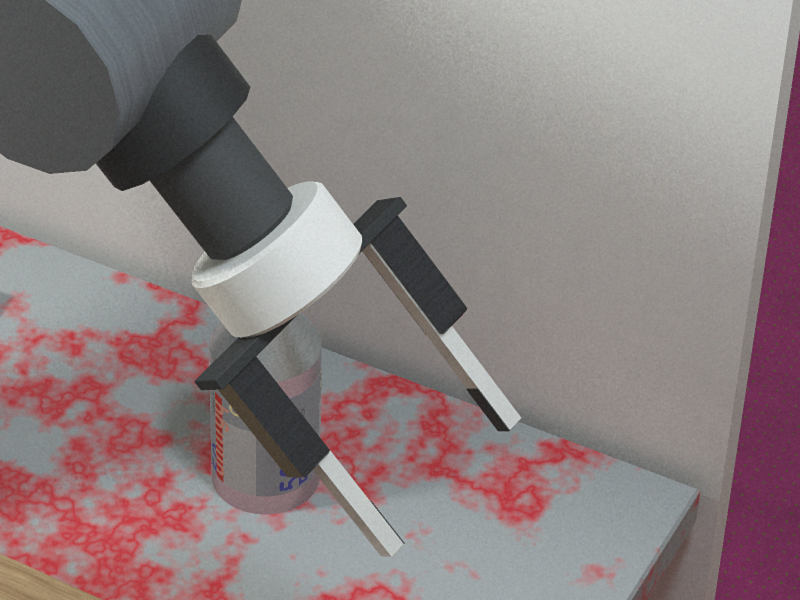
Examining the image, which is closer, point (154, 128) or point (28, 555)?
point (154, 128)

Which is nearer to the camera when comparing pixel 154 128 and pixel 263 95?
pixel 154 128

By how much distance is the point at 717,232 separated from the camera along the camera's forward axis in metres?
1.579

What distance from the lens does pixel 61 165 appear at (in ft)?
4.125

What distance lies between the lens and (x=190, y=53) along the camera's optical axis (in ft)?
4.126

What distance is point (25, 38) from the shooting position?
1.220 meters

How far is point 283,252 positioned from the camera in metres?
1.276

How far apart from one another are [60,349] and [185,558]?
0.194 meters

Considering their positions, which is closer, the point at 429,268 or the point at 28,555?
the point at 429,268

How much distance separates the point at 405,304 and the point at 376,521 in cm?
10.4

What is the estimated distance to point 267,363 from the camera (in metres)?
1.595

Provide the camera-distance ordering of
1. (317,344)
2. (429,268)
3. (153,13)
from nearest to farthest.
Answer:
(153,13), (429,268), (317,344)

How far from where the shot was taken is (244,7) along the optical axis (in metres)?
1.648

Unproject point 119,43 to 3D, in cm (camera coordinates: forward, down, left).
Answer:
(121.5, -10.9, 11.9)

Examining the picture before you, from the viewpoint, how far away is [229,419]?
1.624 meters

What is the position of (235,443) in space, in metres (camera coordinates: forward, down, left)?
(1.634, 0.082, 0.094)

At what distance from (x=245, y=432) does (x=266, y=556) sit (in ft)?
0.244

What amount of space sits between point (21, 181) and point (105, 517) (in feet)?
0.899

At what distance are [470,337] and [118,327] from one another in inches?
8.89

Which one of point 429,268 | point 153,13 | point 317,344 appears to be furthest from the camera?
point 317,344

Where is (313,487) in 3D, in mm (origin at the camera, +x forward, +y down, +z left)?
(1676, 109, 51)

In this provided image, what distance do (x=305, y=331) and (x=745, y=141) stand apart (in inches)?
10.61

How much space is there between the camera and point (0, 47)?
1231 mm
